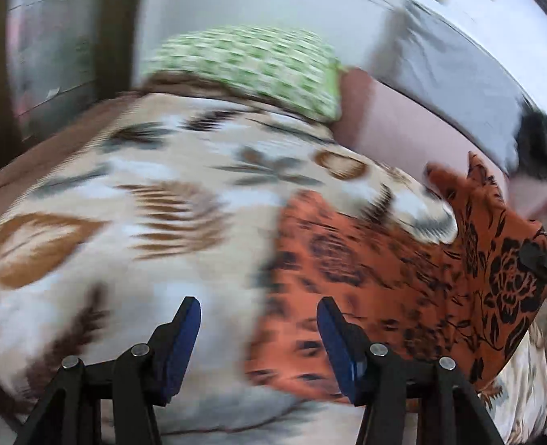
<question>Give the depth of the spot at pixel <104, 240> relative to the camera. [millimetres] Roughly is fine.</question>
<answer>approximately 223 mm</answer>
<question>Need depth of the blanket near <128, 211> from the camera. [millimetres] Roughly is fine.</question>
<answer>approximately 264 mm</answer>
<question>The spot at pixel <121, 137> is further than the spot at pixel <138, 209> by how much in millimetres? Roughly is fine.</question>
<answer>approximately 105 mm</answer>
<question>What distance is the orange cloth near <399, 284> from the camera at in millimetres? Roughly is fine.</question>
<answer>approximately 290 mm</answer>
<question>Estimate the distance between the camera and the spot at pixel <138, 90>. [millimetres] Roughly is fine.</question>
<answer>approximately 467 mm</answer>
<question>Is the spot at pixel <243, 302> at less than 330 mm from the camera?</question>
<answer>yep</answer>
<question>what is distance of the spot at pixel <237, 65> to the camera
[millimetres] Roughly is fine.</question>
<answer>approximately 513 mm</answer>
